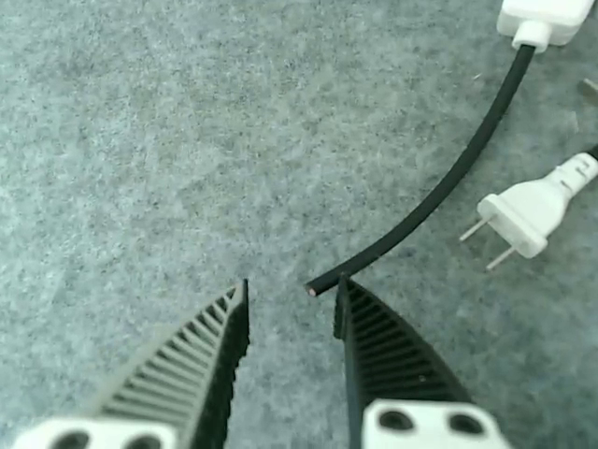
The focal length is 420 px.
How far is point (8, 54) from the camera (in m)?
0.215
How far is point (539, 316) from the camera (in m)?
0.141
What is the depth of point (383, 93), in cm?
17.2
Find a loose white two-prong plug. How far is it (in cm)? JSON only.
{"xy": [528, 210], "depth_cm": 13.8}
